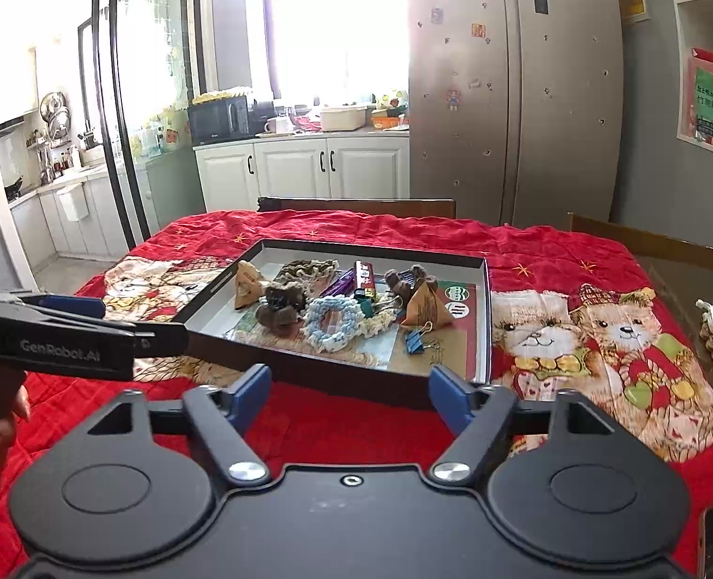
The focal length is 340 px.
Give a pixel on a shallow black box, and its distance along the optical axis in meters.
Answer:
(344, 379), 0.283 meters

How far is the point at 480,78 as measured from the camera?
1083mm

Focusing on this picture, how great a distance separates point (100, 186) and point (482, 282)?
2714mm

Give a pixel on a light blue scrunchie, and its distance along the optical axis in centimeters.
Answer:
(332, 325), 34.7 centimeters

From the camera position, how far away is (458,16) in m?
0.963

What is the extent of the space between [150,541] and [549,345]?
37.7 centimetres

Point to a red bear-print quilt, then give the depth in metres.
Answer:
[587,295], 0.391 metres

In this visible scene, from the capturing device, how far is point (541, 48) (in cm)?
94.4

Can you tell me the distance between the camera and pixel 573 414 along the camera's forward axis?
7.5 centimetres

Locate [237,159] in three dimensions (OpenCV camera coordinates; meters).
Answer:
(-0.699, -0.767, 1.876)

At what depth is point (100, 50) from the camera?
109.8cm

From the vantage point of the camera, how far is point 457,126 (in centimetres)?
121.0

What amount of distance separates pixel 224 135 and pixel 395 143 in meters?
1.020

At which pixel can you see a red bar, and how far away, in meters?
[367,276], 0.407 meters

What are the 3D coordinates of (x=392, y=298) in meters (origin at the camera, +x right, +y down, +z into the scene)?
(0.039, 0.010, 0.375)

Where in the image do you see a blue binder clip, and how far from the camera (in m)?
(416,341), 0.329 m

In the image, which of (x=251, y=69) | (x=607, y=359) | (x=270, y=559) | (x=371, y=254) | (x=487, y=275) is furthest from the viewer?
(x=251, y=69)

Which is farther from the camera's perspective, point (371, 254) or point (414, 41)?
point (414, 41)

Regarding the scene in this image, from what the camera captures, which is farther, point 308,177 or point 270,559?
point 308,177

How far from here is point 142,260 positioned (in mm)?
550

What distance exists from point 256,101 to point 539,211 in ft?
5.352

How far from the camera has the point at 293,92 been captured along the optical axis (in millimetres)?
2029
